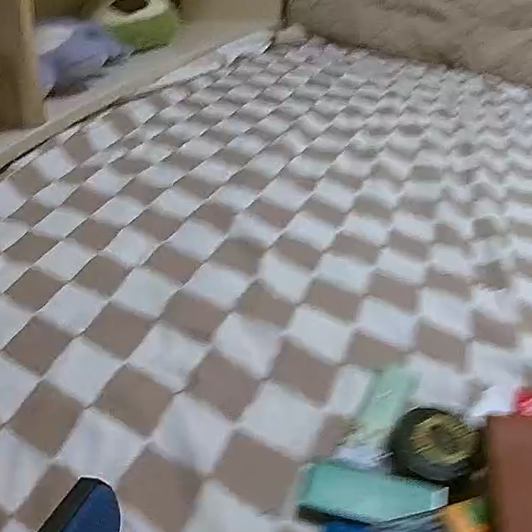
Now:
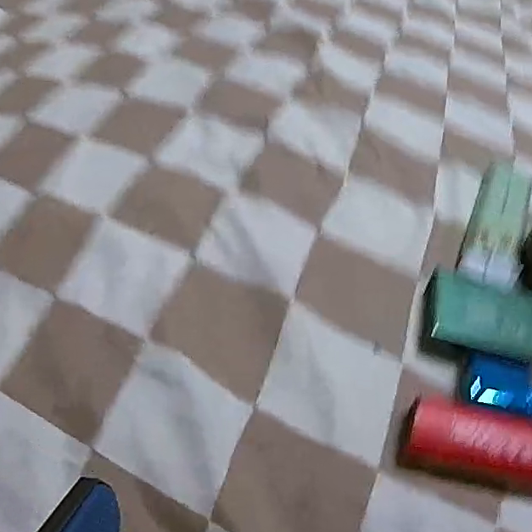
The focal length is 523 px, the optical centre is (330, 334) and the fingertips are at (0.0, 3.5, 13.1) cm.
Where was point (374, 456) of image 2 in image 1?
out of view
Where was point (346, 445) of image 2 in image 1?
out of view
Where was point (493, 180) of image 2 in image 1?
[382, 378]
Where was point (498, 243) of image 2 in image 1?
[371, 434]
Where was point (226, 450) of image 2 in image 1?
out of view
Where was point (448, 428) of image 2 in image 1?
out of view
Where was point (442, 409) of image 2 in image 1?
out of view
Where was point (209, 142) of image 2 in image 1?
[167, 347]
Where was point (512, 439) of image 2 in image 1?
out of view
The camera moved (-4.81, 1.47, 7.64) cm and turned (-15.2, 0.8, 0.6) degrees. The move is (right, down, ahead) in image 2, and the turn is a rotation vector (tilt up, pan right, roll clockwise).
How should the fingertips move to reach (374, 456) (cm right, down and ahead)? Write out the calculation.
Match in image 1: out of view, so can't triangulate
Depth by eye ≈ 14.4 cm
Right of the camera = (x - centre x) * depth / focal length = (374 - 330) * 14.4 / 523 = 1.2 cm
Down from the camera = (y - centre y) * depth / focal length = (456 - 334) * 14.4 / 523 = 3.4 cm
Offset = (right, down, depth) - fingertips = (1.2, 3.4, 14.4) - (0.0, 3.5, 13.1) = (1.2, -0.1, 1.3) cm
Between the fingers? maybe
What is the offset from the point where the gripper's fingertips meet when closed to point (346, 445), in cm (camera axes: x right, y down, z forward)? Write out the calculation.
Match in image 1: out of view, so can't triangulate
Depth by eye ≈ 14.5 cm
Right of the camera = (x - centre x) * depth / focal length = (346 - 330) * 14.5 / 523 = 0.4 cm
Down from the camera = (y - centre y) * depth / focal length = (445 - 334) * 14.5 / 523 = 3.1 cm
Offset = (right, down, depth) - fingertips = (0.4, 3.1, 14.5) - (0.0, 3.5, 13.1) = (0.4, -0.4, 1.4) cm
Between the fingers? maybe
